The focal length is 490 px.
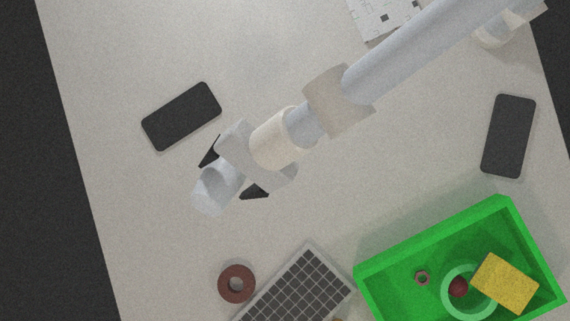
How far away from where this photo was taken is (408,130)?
90.4cm

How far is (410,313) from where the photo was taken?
903 millimetres

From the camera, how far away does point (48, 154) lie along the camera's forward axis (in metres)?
1.988

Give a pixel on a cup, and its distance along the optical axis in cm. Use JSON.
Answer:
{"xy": [216, 187], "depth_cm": 69.3}

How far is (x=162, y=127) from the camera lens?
0.958 meters

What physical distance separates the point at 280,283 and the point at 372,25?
0.514 metres

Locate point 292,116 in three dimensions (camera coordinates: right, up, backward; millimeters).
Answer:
(8, 51, -559)

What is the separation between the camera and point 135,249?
97.5 cm

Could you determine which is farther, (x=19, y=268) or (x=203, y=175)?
(x=19, y=268)

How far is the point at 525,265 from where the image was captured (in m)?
0.876

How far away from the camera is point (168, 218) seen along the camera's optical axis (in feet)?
3.170

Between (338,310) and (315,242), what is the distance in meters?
0.133

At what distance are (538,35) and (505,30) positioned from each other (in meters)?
1.101

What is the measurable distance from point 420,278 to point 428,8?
23.42 inches

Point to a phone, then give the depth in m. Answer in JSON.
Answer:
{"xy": [181, 116], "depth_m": 0.953}

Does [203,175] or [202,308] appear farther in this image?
[202,308]

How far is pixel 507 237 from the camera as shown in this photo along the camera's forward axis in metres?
0.879

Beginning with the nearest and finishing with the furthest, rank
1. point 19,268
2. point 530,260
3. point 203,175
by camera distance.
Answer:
1. point 203,175
2. point 530,260
3. point 19,268

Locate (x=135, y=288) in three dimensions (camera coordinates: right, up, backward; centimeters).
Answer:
(-29.7, -25.4, -97.6)
